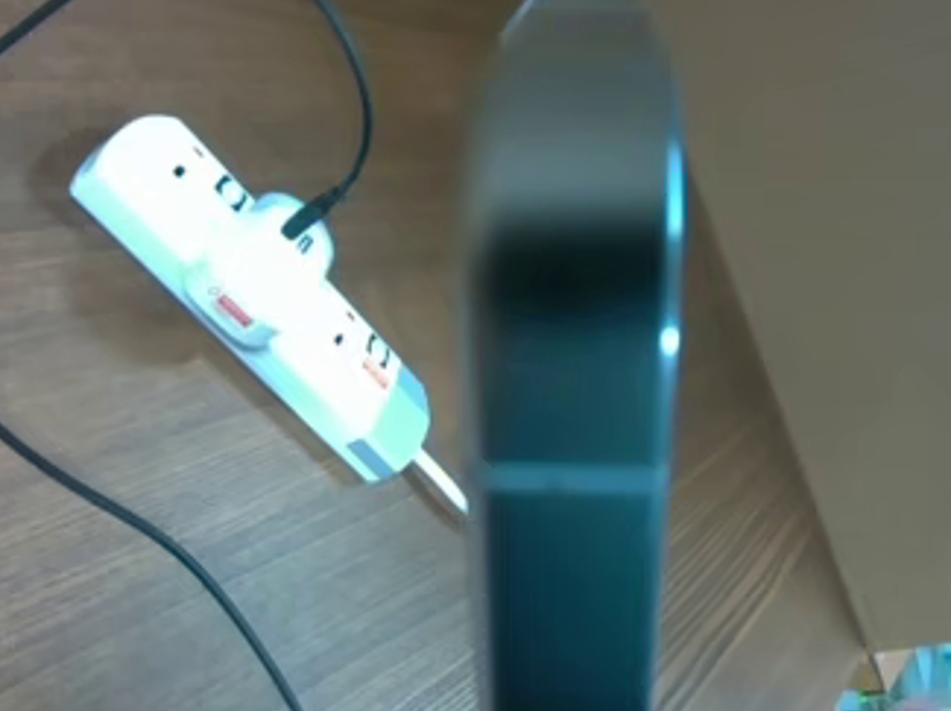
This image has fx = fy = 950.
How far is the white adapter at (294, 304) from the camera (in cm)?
45.1
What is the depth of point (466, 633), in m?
0.544
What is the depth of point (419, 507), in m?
0.539
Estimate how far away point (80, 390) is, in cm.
40.1
